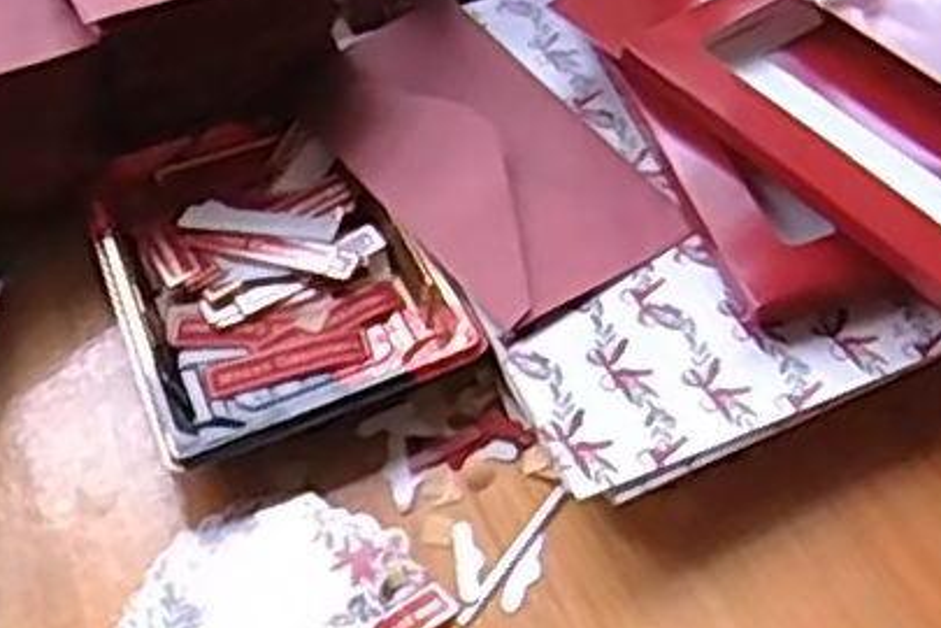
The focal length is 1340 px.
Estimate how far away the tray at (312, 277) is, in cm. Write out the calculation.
Opposite edges: (146, 413), (462, 299)
Physical size ≈ 12.9 cm
Size in the image = √((462 − 146)² + (413 − 299)²) = 336 px
Depth = focal length × physical size ÷ size in the image = 1340 × 12.9 ÷ 336 = 51.4 cm
